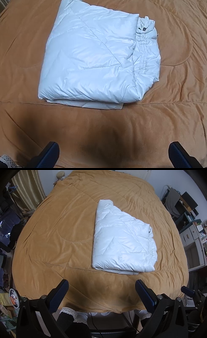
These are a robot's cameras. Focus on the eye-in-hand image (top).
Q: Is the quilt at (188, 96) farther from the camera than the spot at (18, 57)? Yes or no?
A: No
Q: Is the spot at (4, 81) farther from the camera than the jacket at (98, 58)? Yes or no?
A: Yes
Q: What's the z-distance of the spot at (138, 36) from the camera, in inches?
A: 15.2
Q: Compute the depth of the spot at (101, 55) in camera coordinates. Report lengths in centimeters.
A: 32.2
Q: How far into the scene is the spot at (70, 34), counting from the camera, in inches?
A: 14.1
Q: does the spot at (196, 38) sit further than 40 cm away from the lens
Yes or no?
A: Yes
